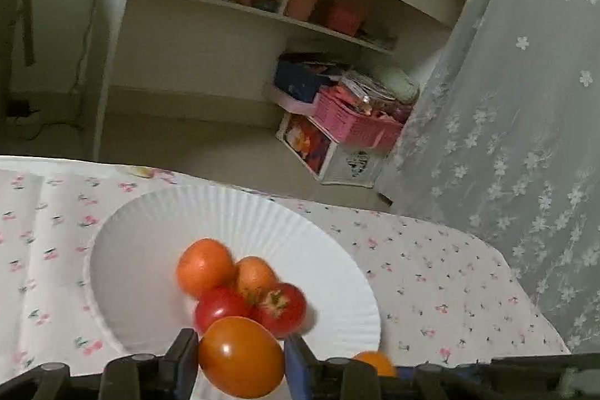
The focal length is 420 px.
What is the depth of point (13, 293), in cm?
26.3
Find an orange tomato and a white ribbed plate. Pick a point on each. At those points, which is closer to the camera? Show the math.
Orange tomato: at (242, 357), depth ≈ 13.8 cm
White ribbed plate: at (140, 244), depth ≈ 29.9 cm
Compare the depths: 13.8 < 29.9
Closer: orange tomato
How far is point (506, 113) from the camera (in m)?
0.83
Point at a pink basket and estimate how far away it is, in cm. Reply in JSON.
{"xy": [365, 131], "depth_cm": 117.9}
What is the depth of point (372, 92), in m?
1.15
